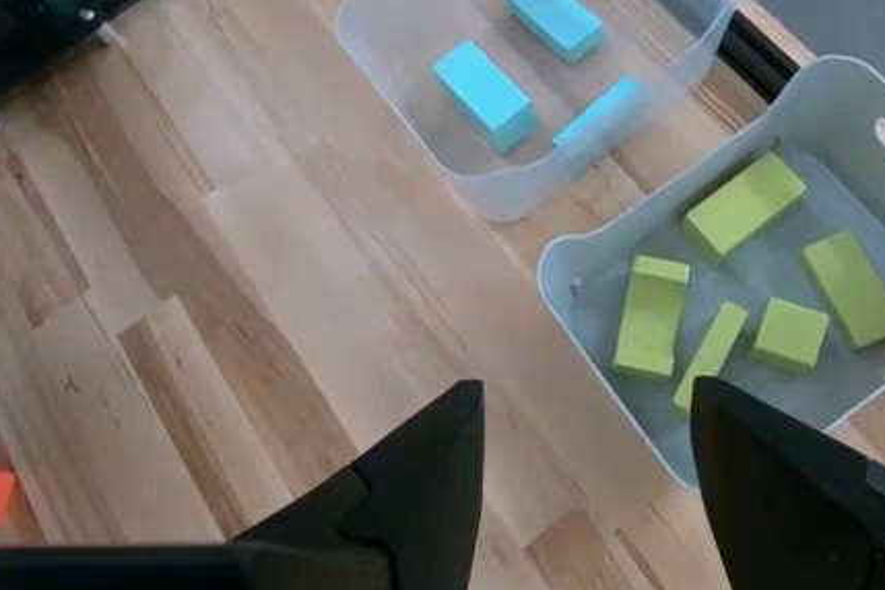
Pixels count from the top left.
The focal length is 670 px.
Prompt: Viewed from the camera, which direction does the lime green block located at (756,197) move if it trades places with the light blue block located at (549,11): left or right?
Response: Left

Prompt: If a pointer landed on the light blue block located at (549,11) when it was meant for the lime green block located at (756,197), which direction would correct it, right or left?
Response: Right

